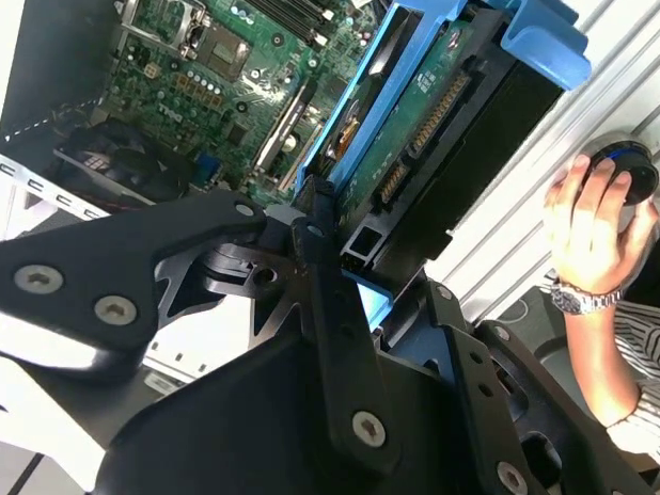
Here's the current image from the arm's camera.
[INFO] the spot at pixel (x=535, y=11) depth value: 9.0 centimetres
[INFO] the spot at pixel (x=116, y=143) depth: 36.7 centimetres
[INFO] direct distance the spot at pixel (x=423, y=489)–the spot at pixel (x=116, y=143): 38.4 centimetres
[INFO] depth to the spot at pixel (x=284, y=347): 8.1 centimetres
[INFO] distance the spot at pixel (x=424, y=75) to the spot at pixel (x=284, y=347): 8.3 centimetres
